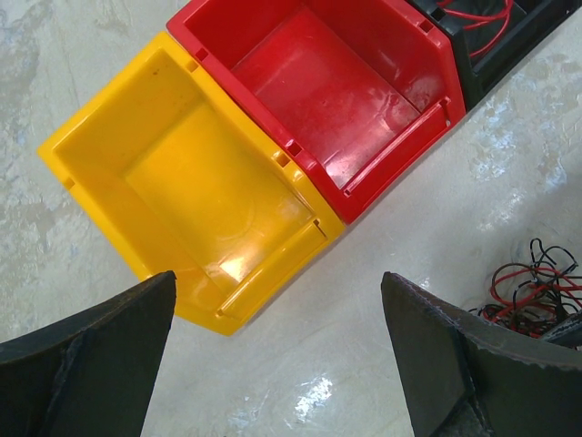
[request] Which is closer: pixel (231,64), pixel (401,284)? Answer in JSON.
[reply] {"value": "pixel (401,284)"}
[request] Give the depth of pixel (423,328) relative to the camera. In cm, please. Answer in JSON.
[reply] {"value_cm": 10.2}
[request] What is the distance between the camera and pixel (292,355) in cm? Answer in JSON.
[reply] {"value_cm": 28.4}
